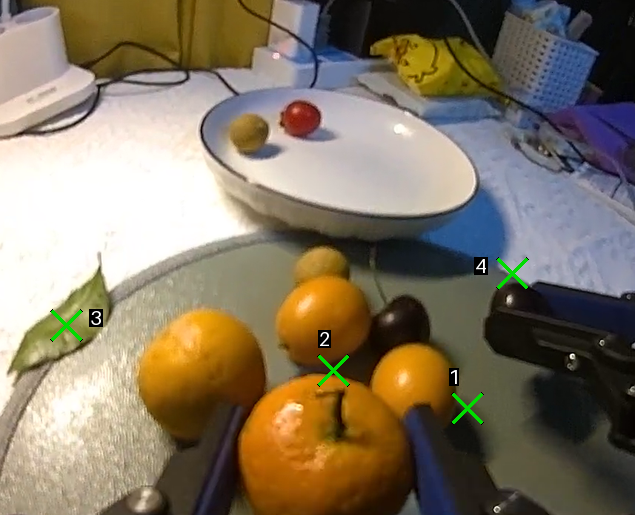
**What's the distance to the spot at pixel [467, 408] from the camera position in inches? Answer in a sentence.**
Its depth is about 7.0 inches.

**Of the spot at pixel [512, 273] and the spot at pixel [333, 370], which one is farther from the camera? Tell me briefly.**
The spot at pixel [512, 273], I'd say.

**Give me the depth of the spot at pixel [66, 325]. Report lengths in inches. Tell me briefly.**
Roughly 6.6 inches from the viewpoint.

